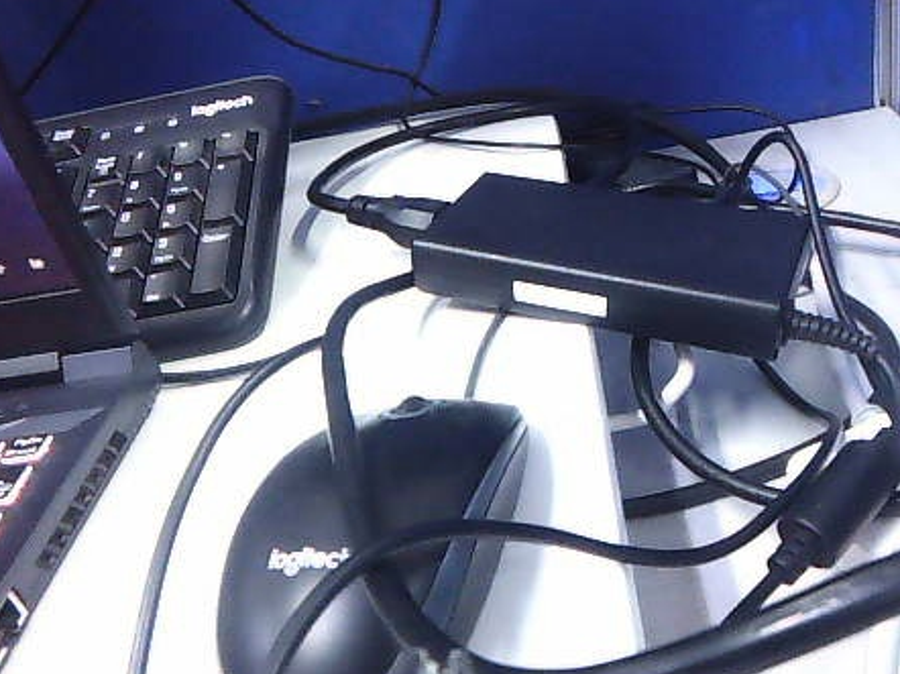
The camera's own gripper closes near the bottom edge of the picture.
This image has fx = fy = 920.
[request] Should the TCP slide left or right to align with the black Logitech mouse @ (371, 583)?
A) left B) right
[reply] A
[request] teleop check: sideways distance from claw to the black power brick @ (613, 259)?
A) 35 mm right B) 35 mm left
[reply] A
[request] How far forward, along the gripper's axis, is the black Logitech mouse @ (371, 583) from the tips of the jaws?
A) 57 mm B) 125 mm C) 26 mm
[reply] A
